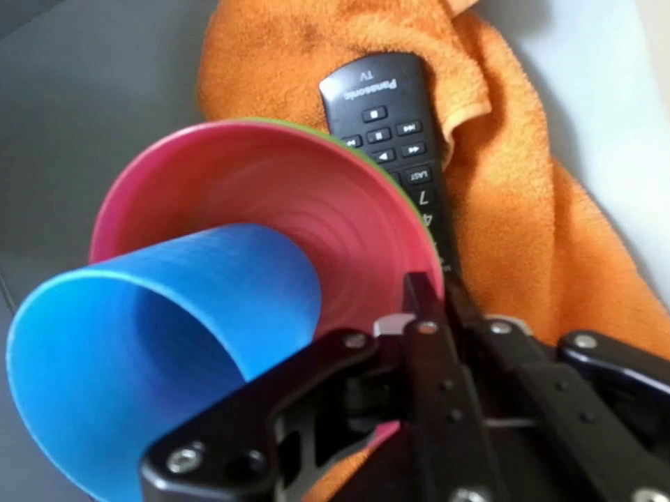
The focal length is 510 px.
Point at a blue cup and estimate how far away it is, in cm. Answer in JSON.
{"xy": [155, 326], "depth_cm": 18.0}
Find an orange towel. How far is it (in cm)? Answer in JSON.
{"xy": [546, 262], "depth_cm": 24.4}
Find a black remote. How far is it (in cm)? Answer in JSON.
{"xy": [376, 98], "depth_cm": 23.9}
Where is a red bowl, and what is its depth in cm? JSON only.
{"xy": [267, 173], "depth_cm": 18.0}
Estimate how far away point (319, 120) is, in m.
0.26
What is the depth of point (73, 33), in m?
0.32
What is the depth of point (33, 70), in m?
0.33
